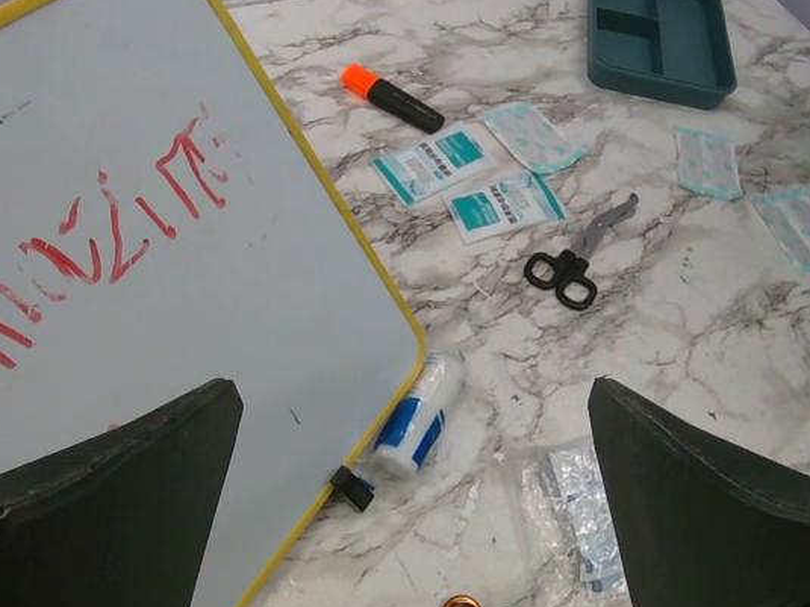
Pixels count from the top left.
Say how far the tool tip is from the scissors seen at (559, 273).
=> 35.9 centimeters
